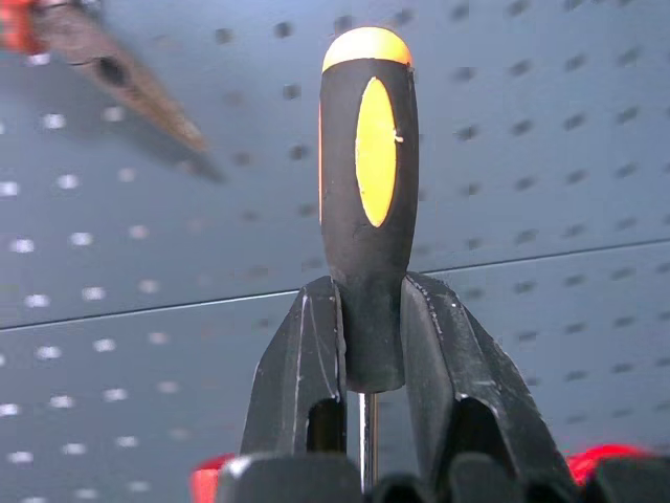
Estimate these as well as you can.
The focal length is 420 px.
Operator: Can you tell if pixel x=609, y=35 is closer to the camera than pixel x=621, y=331?
Robot: Yep.
Operator: Report the depth value at pixel x=442, y=424. Reply in plain English.
Robot: Seen from the camera, pixel x=442, y=424 lies at a depth of 6.5 centimeters.
Operator: Assess if pixel x=498, y=23 is at a larger distance from the camera than pixel x=47, y=439.
Robot: Nope.
